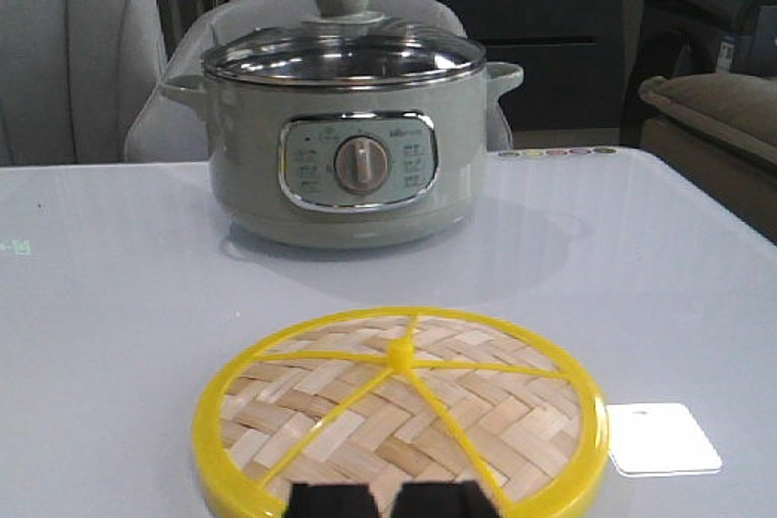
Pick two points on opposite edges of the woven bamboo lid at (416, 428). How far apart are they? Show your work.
Real size ≈ 21.1 cm
Edge pixels: (194, 426), (606, 430)
Size in the image = sqrt((606 - 194)^2 + (430 - 426)^2) = 412 px
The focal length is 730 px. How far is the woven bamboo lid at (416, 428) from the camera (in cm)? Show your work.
Distance from the camera = focal length * real size / size in the image = 730 * 21.1 / 412 = 37.4 cm
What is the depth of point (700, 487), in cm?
36.3
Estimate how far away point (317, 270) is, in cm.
59.2
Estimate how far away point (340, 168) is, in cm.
54.4
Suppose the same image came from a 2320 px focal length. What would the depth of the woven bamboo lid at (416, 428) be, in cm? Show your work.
Distance from the camera = focal length * real size / size in the image = 2320 * 21.1 / 412 = 118.8 cm
